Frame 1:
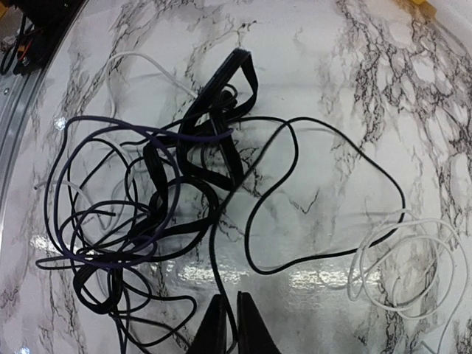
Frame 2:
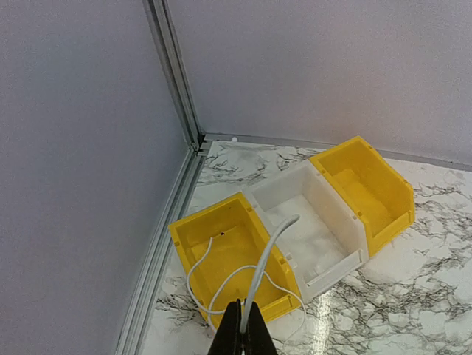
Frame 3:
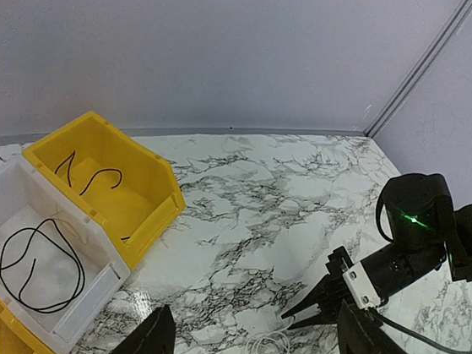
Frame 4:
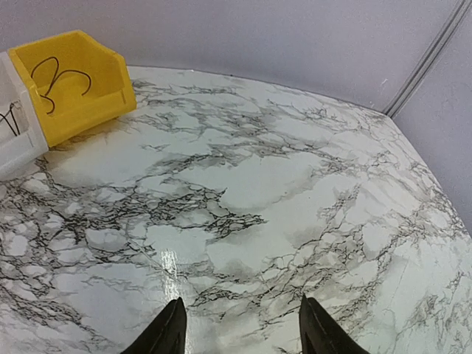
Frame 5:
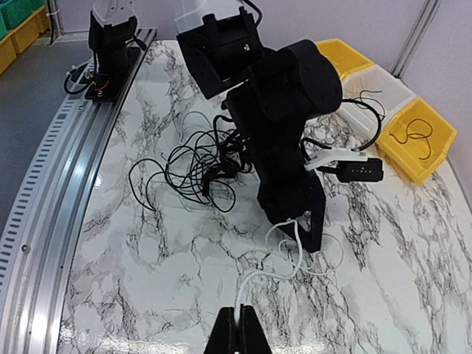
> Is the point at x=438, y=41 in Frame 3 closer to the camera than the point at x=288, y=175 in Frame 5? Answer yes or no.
no
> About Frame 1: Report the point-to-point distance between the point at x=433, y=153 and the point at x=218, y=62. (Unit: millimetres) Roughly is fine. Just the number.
166
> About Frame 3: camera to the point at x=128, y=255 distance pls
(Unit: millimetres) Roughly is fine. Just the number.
281
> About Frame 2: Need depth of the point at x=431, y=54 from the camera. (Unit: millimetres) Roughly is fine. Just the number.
301
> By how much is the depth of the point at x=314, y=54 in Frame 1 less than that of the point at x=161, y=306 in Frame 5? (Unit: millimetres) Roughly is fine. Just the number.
126
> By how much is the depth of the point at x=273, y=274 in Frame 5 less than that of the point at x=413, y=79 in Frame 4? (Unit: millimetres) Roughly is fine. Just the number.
258
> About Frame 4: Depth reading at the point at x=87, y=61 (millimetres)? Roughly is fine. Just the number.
282
